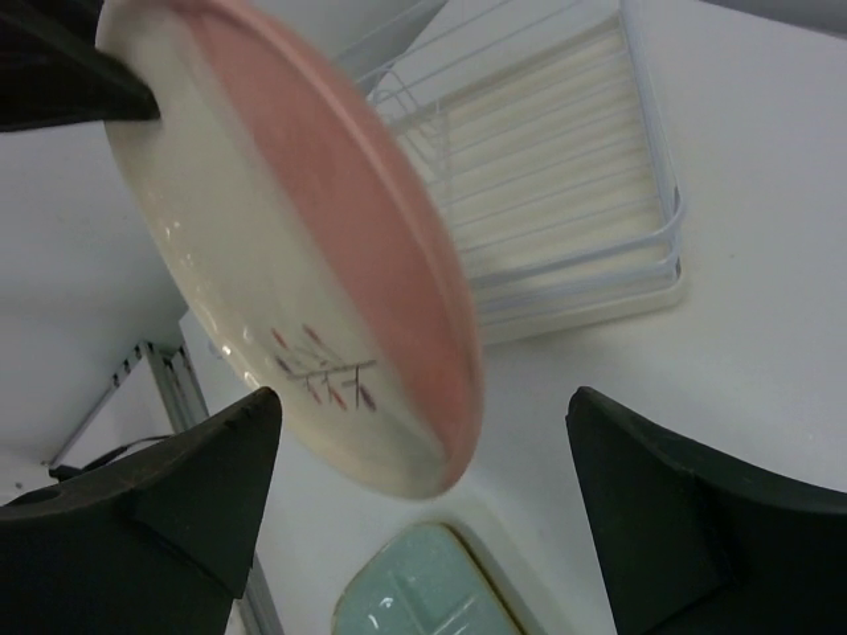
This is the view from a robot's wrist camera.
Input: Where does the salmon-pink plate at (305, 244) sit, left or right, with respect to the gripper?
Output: Left
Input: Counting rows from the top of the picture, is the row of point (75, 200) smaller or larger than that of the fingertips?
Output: Smaller
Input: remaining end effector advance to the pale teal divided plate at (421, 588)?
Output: About 2.8 cm
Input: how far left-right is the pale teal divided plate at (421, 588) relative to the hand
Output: Left by 0.4 cm
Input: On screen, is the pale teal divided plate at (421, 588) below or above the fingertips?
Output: Below
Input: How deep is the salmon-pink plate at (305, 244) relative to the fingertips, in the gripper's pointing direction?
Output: About 4.6 cm
